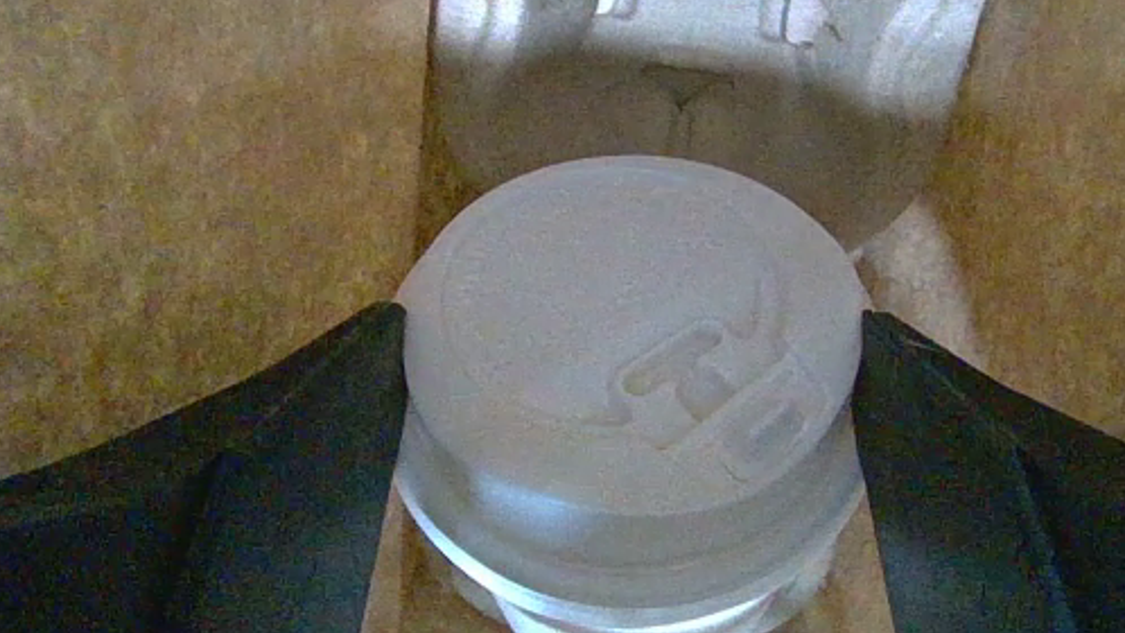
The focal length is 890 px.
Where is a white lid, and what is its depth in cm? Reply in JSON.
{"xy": [633, 333], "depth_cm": 14.3}
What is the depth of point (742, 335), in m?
0.14
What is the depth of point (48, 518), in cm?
6.1
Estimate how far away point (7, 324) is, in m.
0.09
